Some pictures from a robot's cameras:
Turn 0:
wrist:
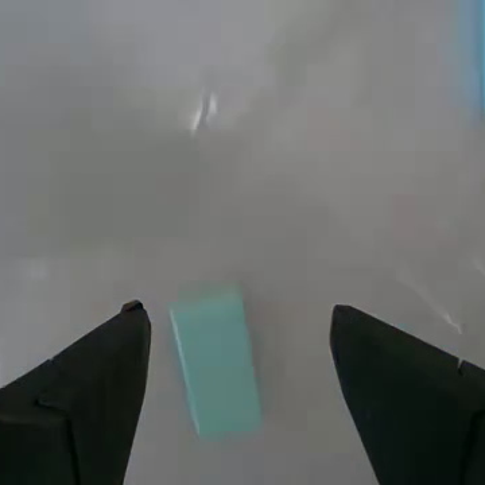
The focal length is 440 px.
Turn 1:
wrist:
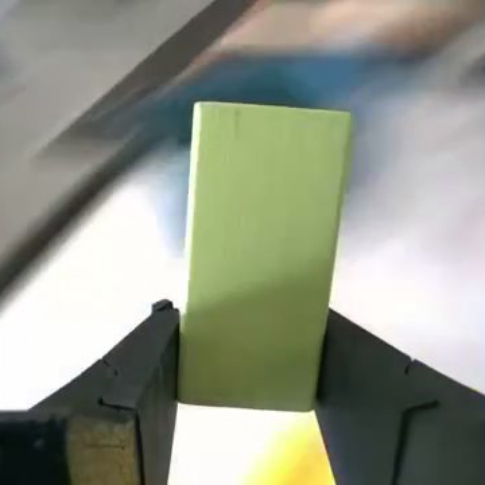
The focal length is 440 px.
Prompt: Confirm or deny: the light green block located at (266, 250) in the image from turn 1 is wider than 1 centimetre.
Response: yes

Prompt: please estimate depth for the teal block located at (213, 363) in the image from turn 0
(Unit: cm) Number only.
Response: 19.2

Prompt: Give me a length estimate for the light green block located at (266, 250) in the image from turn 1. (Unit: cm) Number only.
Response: 6.2

